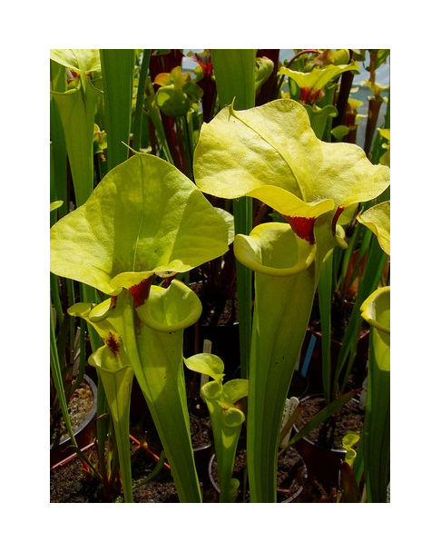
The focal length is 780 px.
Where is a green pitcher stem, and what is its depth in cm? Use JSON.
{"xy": [274, 369], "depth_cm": 48.2}
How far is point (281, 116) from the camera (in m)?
0.458
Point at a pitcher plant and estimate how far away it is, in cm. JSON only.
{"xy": [281, 247], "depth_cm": 47.5}
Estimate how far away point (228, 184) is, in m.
0.438
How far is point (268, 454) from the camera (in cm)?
50.4
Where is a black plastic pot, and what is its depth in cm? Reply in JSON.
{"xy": [79, 433], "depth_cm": 79.3}
